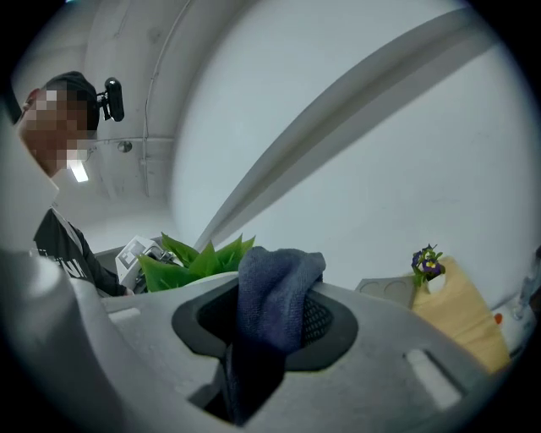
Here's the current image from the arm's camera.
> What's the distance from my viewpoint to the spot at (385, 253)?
15.7 inches
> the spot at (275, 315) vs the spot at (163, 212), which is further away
the spot at (163, 212)
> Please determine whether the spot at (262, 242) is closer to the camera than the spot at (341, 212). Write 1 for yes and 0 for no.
0
